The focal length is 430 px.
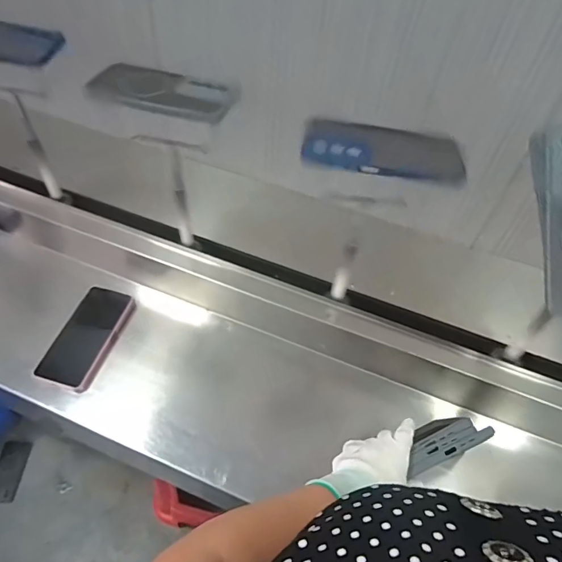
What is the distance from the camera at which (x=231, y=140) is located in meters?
0.77

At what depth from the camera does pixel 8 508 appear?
1.19 meters

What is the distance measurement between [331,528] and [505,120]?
0.57m

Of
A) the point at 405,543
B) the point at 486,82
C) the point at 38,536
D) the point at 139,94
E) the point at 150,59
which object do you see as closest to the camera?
the point at 405,543

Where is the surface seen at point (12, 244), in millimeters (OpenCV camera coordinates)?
(-506, -68, 818)

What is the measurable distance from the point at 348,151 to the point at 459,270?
42.9 centimetres

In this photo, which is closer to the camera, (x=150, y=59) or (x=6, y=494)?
(x=150, y=59)

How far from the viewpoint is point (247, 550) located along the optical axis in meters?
0.32

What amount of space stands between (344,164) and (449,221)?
387mm

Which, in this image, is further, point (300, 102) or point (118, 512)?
point (118, 512)

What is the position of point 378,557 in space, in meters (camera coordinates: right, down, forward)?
(0.054, 0.153, 0.239)

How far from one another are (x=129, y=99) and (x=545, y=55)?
1.636 feet

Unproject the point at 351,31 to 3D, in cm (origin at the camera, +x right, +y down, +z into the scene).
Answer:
(9.6, -34.1, 59.3)

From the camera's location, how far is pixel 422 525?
10.33 inches

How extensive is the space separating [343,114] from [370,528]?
58.0 centimetres

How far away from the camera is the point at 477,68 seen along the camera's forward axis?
22.45 inches

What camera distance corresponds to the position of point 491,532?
10.23 inches

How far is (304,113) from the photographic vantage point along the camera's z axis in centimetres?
69.8

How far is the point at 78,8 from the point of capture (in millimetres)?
767

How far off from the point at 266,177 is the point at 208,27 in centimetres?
25.3

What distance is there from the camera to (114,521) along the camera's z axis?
1.19 m

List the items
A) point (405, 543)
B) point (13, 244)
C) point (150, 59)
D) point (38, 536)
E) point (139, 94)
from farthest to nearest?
point (38, 536), point (13, 244), point (150, 59), point (139, 94), point (405, 543)

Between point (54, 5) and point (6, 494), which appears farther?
point (6, 494)
